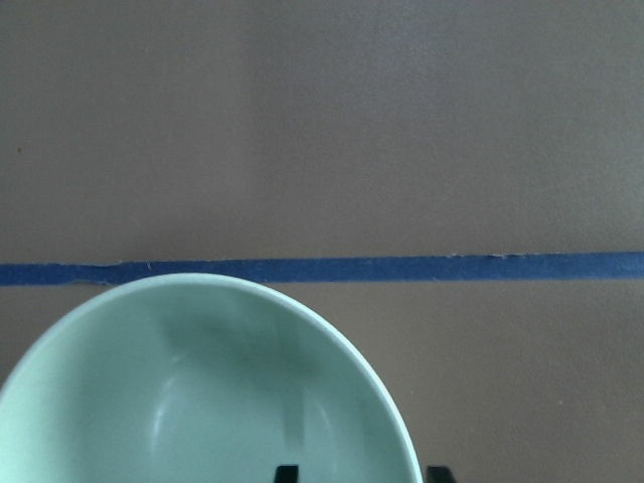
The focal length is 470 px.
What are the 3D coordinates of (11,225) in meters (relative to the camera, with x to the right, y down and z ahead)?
(-0.141, -0.006, 0.209)

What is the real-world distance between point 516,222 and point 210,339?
0.13 m

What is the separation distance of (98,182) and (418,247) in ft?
0.47

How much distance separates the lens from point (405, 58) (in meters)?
0.20

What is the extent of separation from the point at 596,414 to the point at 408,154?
121mm

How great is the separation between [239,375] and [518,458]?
0.11 metres

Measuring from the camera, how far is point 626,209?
178mm

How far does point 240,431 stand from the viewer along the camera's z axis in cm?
18.1

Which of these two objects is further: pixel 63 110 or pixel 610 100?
pixel 63 110

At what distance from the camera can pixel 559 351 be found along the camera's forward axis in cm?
17.6

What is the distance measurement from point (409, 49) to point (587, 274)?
0.11 metres

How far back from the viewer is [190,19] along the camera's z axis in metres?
0.21

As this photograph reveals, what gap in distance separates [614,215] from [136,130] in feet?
0.66

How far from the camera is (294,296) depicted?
19.0 centimetres

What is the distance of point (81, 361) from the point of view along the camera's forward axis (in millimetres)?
162

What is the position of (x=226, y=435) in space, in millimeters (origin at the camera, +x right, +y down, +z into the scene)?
(-38, 76, 182)

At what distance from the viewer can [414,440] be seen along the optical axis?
179mm

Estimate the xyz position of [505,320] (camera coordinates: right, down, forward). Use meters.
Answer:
(0.070, 0.031, 0.179)

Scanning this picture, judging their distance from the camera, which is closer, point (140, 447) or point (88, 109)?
point (140, 447)

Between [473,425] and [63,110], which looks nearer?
[473,425]

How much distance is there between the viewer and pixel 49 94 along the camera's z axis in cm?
21.4
